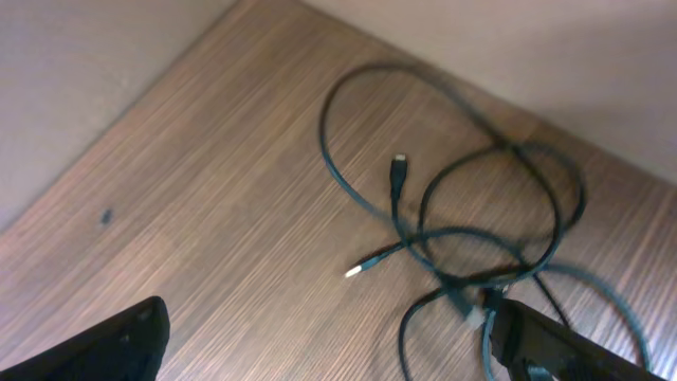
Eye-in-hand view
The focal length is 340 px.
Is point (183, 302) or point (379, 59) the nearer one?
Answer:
I'd say point (183, 302).
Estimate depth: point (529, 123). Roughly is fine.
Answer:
I'd say 33 cm.
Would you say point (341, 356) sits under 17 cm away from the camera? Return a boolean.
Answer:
false
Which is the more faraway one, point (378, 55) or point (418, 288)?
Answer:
I'd go with point (378, 55).
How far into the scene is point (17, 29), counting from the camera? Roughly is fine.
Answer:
29 cm, roughly.
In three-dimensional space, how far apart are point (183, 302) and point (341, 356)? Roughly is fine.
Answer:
approx 15 cm
